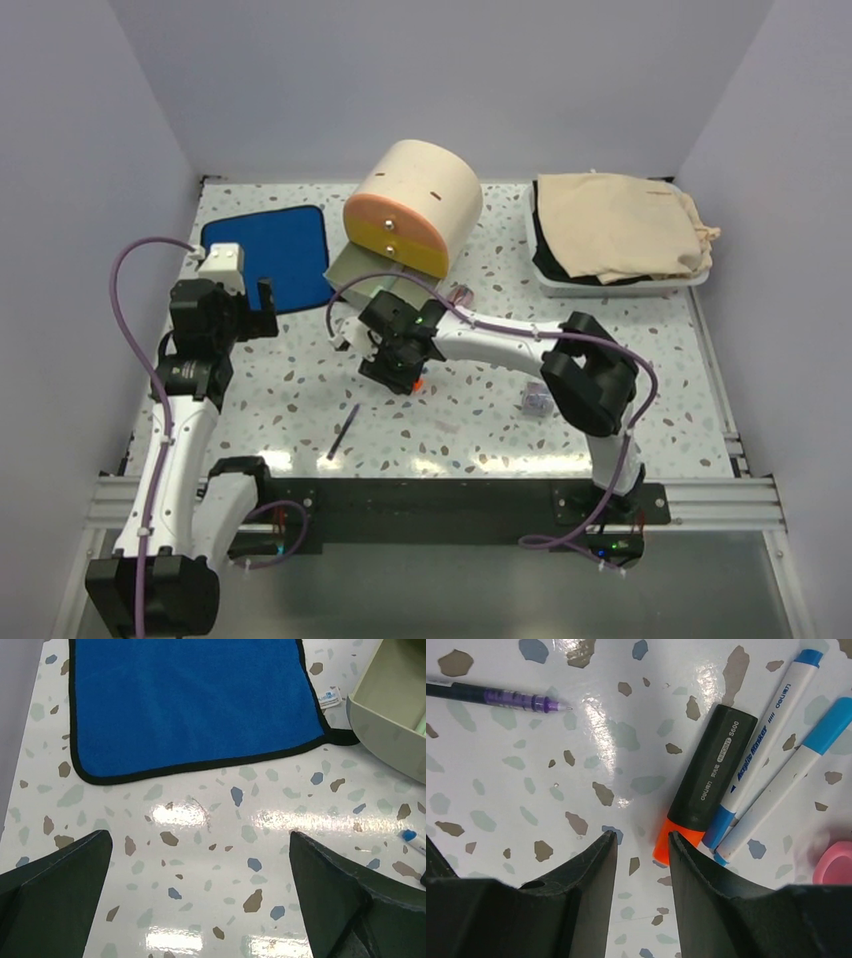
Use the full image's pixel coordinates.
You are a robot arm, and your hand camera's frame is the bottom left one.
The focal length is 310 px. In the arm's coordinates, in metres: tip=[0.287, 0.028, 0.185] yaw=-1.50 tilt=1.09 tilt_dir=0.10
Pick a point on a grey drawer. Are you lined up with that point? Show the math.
Grey drawer: at (400, 756)
Spot straight below the gripper: (216, 851)
Error right in the image ~ 0.175 m
Error up in the image ~ 0.085 m
Image right, in the arm's axes = (cos(yaw), sin(yaw)) = (cos(-1.50), sin(-1.50)) = (0.071, -0.997)
Image up, in the arm's axes = (-sin(yaw), cos(yaw)) = (0.997, 0.071)
Move = error right * image right + error up * image up = 0.175 * (0.071, -0.997) + 0.085 * (0.997, 0.071) = (0.097, -0.168) m
Goal = tip + move = (0.287, 0.028) + (0.097, -0.168) = (0.384, -0.140) m
Length of the move = sqrt(0.097**2 + (-0.168)**2) = 0.194 m
Lined up (within 0.02 m)? 0.194 >= 0.02, so no
